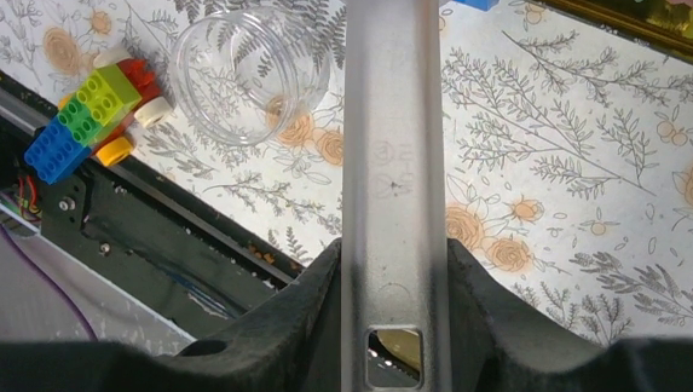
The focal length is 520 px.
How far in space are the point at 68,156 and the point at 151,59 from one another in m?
0.104

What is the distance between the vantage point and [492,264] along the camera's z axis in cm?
37.6

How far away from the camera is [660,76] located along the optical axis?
27.9 centimetres

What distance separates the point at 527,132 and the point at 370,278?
0.240 metres

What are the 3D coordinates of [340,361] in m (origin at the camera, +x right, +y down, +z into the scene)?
(-0.001, 0.035, 0.112)

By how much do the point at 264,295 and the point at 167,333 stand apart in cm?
14.4

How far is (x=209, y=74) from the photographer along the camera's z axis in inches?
16.03

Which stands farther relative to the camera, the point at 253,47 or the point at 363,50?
the point at 253,47

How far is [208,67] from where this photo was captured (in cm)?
40.5

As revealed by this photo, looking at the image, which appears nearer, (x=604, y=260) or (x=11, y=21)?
(x=604, y=260)

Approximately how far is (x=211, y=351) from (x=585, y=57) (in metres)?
0.292

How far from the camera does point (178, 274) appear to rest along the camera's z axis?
520 mm

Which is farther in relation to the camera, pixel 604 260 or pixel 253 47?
pixel 253 47

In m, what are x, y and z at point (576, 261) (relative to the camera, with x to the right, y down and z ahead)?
(0.159, 0.046, 0.348)

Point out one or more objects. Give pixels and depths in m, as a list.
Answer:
- frosted translucent plastic scoop (391,163): 0.122 m

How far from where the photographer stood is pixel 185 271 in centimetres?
51.6

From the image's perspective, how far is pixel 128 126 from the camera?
0.464 m

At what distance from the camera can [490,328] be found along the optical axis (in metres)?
0.080
